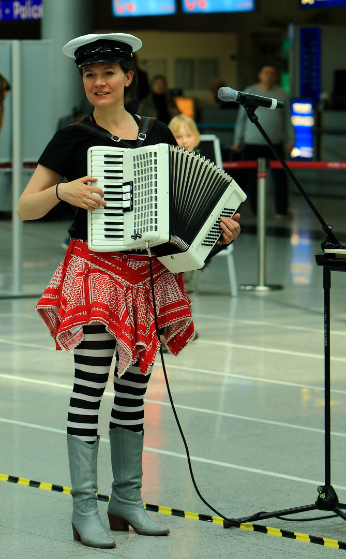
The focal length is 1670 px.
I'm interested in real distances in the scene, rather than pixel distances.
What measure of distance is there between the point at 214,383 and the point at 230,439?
6.48ft

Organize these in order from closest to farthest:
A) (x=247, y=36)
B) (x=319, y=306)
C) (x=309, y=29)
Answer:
(x=319, y=306)
(x=309, y=29)
(x=247, y=36)

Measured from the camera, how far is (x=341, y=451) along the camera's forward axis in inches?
315

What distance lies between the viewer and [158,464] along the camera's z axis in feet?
25.2

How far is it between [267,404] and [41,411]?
1308 mm

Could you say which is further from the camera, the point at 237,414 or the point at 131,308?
the point at 237,414

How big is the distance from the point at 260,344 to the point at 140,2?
22.2 metres

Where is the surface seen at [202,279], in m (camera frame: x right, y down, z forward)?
(0.32, 0.00, 17.62)

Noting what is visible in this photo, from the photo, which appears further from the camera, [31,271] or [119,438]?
[31,271]

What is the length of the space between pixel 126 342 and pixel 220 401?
13.0 feet

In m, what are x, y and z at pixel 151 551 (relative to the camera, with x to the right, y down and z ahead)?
(-0.08, 0.96, 5.90)

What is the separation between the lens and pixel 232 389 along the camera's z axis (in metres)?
10.1

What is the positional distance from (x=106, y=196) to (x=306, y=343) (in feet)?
22.0

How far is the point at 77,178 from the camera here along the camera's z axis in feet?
19.6

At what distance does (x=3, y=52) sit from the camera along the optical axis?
15187mm

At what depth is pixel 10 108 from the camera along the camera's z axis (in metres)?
15.4

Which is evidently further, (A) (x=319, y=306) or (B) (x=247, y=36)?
(B) (x=247, y=36)

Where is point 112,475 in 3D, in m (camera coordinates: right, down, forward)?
(-0.27, 0.87, 7.37)

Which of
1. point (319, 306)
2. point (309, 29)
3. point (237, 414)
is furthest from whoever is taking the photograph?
point (309, 29)

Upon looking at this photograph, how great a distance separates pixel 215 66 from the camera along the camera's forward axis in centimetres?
4781

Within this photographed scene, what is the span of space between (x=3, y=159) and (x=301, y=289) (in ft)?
10.5

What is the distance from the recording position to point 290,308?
1469 cm

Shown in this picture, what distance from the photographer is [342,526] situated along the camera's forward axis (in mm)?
6391
